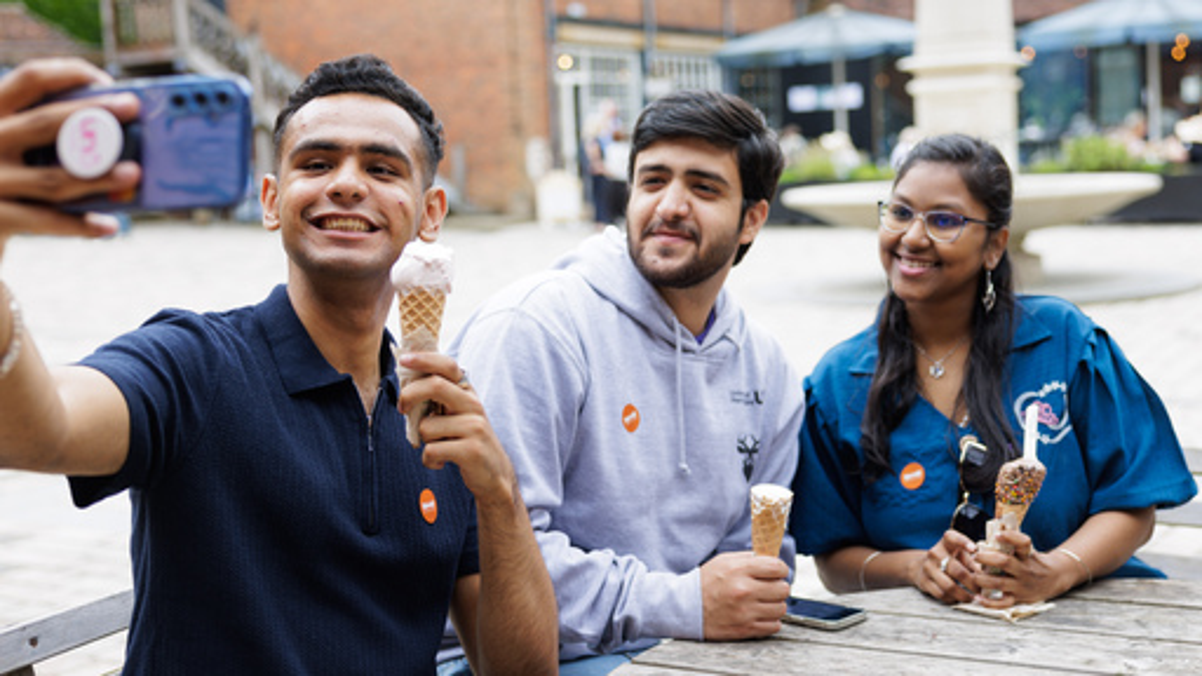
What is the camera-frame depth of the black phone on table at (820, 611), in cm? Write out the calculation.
Edge pixels: (786, 602), (866, 619)
Real size across the view ~ 14.9 cm
Apparent size = sqrt((866 - 786)**2 + (619 - 602)**2) = 82 px
Focal length ~ 1300 px
Distance from the camera = focal length * real size / apparent size = 1300 * 14.9 / 82 = 236.2 cm
